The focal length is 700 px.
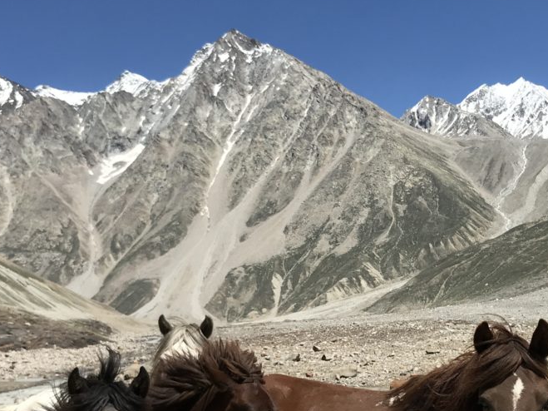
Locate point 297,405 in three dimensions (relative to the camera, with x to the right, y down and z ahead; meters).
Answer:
(0.22, 1.89, 6.41)

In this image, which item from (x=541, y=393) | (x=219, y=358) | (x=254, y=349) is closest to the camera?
(x=541, y=393)

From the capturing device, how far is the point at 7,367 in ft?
140

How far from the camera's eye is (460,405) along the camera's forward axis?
502cm

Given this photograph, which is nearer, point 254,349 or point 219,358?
point 219,358

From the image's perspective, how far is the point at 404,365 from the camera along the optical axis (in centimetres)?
2763

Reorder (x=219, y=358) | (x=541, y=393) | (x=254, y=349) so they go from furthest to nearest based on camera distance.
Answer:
(x=254, y=349) > (x=219, y=358) > (x=541, y=393)

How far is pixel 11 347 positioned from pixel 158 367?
2005 inches

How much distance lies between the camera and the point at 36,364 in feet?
143

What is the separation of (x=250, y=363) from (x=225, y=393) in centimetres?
32

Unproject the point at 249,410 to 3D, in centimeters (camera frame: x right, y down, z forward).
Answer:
(-20, 164, 545)

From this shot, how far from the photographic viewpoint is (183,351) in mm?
6792

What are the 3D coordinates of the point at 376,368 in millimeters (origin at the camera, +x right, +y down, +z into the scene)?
(4178, 6659, 27730)

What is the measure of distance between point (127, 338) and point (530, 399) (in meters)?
68.0

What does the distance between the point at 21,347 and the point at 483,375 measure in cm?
5338

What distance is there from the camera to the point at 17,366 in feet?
142

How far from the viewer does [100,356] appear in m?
4.84

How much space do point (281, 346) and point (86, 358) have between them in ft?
49.9

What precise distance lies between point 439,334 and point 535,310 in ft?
41.7

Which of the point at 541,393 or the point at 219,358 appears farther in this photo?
the point at 219,358

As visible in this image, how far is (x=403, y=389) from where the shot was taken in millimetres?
5862

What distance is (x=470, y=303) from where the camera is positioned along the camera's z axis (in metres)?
64.8
